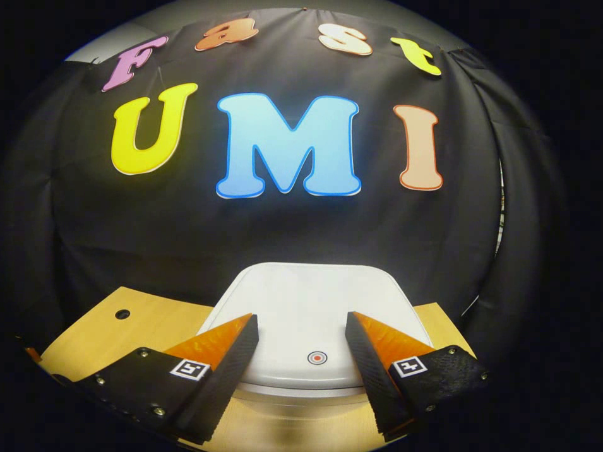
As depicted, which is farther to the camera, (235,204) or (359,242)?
(359,242)

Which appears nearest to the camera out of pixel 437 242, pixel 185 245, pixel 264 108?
pixel 264 108

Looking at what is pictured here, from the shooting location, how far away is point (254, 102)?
14.27 inches

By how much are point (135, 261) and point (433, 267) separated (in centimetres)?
92.7

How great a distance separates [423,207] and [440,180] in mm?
109

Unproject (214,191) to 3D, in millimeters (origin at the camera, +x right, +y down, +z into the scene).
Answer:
(-196, -89, 417)

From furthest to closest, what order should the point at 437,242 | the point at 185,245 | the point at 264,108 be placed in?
the point at 437,242, the point at 185,245, the point at 264,108

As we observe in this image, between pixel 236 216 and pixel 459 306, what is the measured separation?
2.804 feet

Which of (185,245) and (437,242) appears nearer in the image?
(185,245)

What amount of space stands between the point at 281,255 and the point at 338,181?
0.778 feet

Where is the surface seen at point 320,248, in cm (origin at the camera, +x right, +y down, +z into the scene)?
(4.6, 6.2, 48.4)

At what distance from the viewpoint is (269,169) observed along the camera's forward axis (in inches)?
16.21

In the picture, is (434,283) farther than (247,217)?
Yes

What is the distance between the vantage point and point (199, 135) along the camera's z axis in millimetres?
375

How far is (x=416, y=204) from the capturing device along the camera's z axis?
1.577ft

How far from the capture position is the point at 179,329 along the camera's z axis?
363 mm

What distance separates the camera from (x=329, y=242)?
1.582 feet

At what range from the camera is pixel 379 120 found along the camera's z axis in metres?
0.405

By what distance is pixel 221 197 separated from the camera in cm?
42.3

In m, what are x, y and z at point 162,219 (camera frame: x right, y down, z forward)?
(-0.349, -0.022, 0.418)

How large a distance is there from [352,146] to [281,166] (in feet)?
0.565

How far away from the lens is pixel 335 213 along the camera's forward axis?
462 mm

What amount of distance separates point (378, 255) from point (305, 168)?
0.317m
